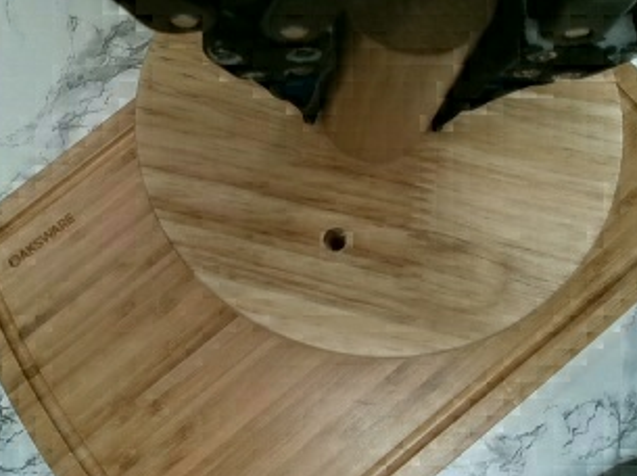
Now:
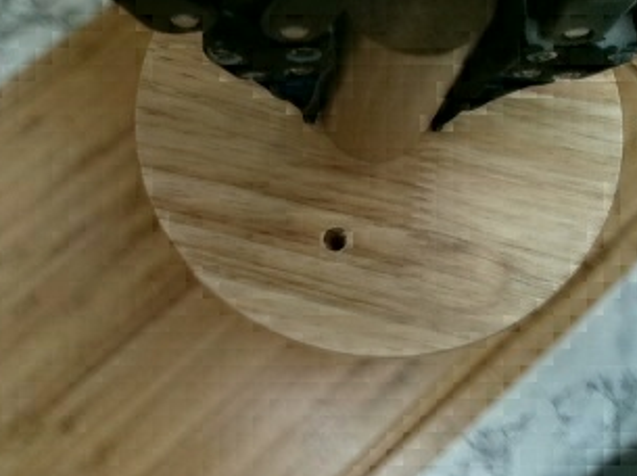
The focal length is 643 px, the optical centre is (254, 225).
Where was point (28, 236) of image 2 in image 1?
[126, 251]
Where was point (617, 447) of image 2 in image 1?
[617, 458]
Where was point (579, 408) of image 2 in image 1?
[586, 422]
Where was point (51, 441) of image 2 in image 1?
[142, 418]
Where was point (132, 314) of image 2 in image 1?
[209, 320]
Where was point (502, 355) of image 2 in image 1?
[520, 373]
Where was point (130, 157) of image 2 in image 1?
hidden
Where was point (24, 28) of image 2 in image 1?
[124, 70]
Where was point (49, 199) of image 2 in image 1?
[143, 220]
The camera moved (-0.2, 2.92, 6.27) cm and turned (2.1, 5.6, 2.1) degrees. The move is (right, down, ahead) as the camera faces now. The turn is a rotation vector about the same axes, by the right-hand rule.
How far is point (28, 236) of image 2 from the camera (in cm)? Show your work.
In image 1: (126, 251)
Lens distortion: small
With the camera's turn undone = (126, 251) rotated by (-2.1, -5.6, -2.1) degrees = (60, 282)
Shift in y = 282 - 236 = 46 px
Pixels from centre = 282 - 225 = 57 px
Depth = (focal length * move down - pixels from centre * move ahead) / shift = (643 * 2.92 - 57 * 6.27) / 46 = (1877.56 - 357.39) / 46 = 1520.17 / 46 = 33.0 cm
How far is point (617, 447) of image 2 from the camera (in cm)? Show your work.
In image 1: (617, 458)
Lens distortion: small
With the camera's turn undone = (617, 458) rotated by (-2.1, -5.6, -2.1) degrees = (551, 461)
Shift in x = 551 - 617 = -66 px
Pixels from centre = 551 - 254 = 297 px
Depth = (focal length * move right - pixels from centre * move ahead) / shift = (643 * (-0.2) - 297 * 6.27) / (-66) = (-128.6 - 1862.19) / (-66) = -1990.79 / (-66) = 30.2 cm
